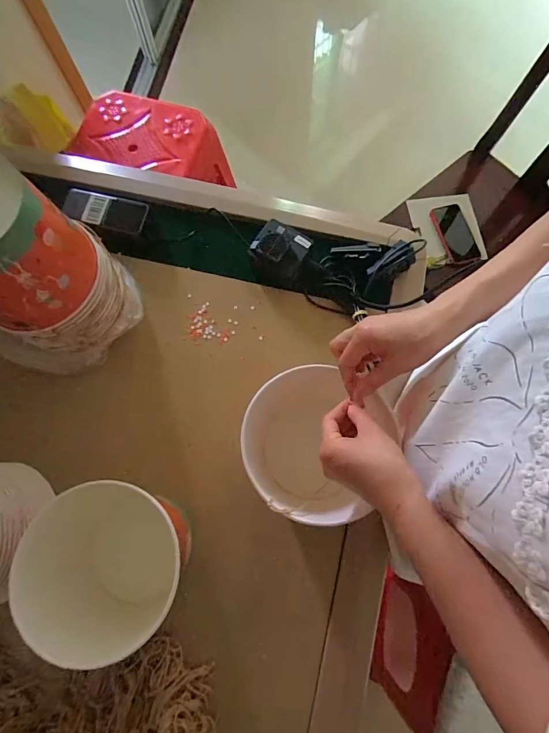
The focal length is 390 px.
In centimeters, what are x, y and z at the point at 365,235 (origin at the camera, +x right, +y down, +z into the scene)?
(14.2, -20.5, 61.2)

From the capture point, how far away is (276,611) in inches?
19.23

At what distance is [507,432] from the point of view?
0.26 metres

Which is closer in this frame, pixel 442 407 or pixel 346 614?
pixel 442 407

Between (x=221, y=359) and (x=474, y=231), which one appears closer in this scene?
(x=221, y=359)

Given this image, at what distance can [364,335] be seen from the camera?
1.234 ft

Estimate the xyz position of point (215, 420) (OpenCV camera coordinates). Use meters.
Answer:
(-0.086, 0.079, 0.569)

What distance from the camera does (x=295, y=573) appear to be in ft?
1.64

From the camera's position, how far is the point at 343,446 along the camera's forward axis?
36.4cm

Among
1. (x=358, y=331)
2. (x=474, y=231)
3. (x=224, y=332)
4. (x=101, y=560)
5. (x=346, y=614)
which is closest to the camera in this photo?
(x=358, y=331)

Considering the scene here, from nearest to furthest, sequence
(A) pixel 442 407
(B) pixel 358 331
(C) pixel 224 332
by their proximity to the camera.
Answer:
(A) pixel 442 407, (B) pixel 358 331, (C) pixel 224 332

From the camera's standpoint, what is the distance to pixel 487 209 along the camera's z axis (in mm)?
1116

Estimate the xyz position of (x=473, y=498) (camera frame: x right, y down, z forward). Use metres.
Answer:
(0.141, 0.094, 0.277)

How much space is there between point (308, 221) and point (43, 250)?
38.0 cm

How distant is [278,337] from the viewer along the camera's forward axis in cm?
58.0

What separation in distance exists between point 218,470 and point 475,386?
36.3 cm

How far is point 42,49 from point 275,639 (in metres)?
1.48

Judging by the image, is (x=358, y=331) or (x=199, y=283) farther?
(x=199, y=283)

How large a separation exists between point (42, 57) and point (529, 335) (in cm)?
142.1

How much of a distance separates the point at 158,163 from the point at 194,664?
35.79 inches

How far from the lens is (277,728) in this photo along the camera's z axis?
1.463 ft

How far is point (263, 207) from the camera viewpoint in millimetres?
635

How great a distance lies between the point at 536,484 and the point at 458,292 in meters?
0.20
